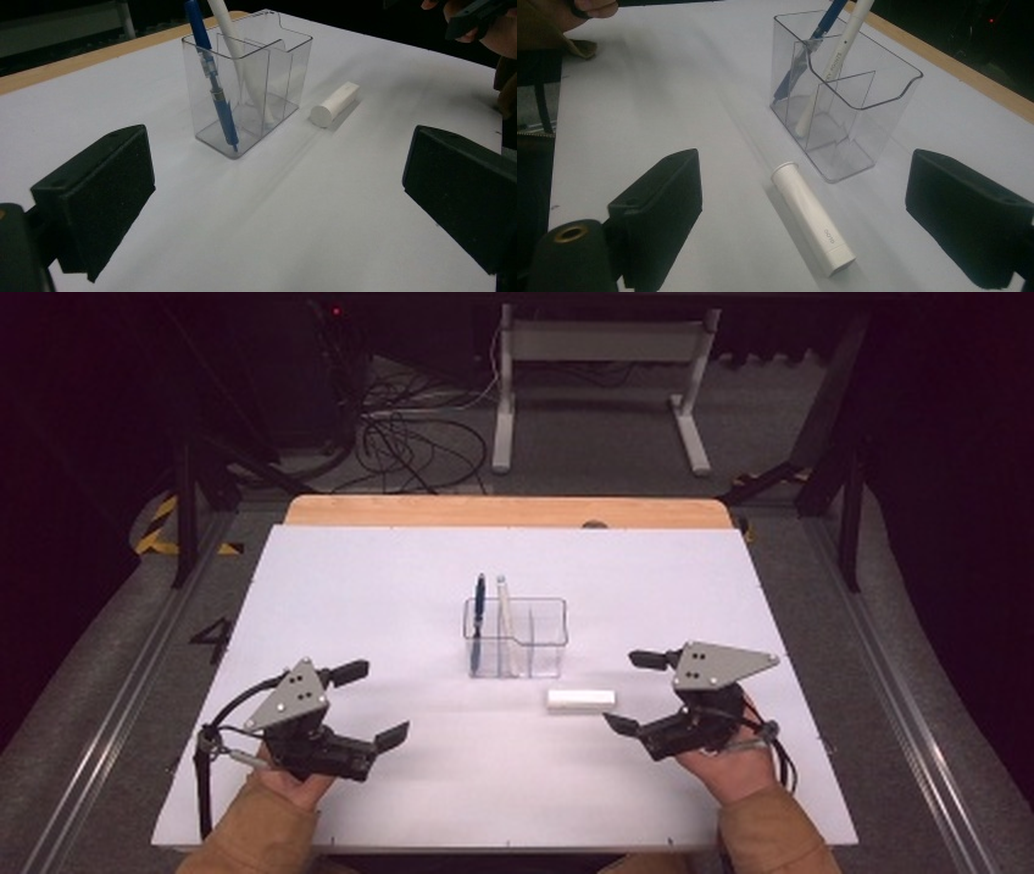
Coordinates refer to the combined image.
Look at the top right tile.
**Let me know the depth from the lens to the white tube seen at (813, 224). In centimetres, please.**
About 18.9 centimetres from the camera.

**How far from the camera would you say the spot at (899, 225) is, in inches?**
8.5 inches from the camera.

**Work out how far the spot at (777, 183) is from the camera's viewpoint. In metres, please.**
Depth: 0.216 metres.

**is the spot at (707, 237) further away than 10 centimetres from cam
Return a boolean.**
True

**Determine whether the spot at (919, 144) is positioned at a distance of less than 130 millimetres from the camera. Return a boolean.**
False

